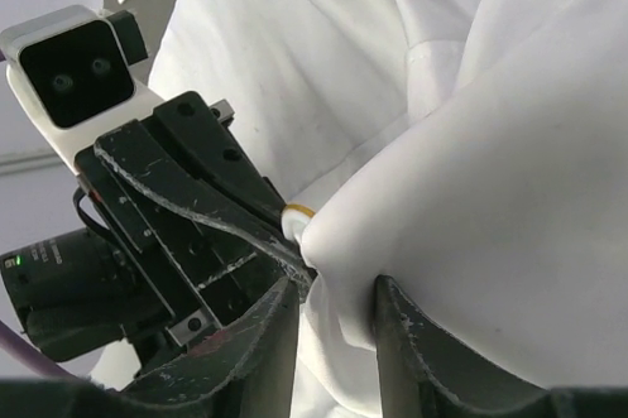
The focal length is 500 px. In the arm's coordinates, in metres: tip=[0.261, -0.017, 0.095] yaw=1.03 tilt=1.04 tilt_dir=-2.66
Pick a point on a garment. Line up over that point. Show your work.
Garment: pixel (502, 97)
Where the gripper would land: (336, 283)
Gap right in the image: about 0.017 m
Gap up in the image: about 0.053 m
Image right, in the arm's axes = (cos(yaw), sin(yaw)) = (cos(1.03), sin(1.03)) = (0.515, 0.857)
Image up, in the arm's axes = (-sin(yaw), cos(yaw)) = (-0.857, 0.515)
Move = gap right * image right + gap up * image up = 0.017 * (0.515, 0.857) + 0.053 * (-0.857, 0.515) = (-0.037, 0.042) m
Target = tip + move = (0.261, -0.017) + (-0.037, 0.042) = (0.224, 0.025) m
Length of the move = sqrt((-0.037)^2 + 0.042^2) = 0.056 m
Lined up to begin with (within 0.02 m)? 0.056 >= 0.02, so no
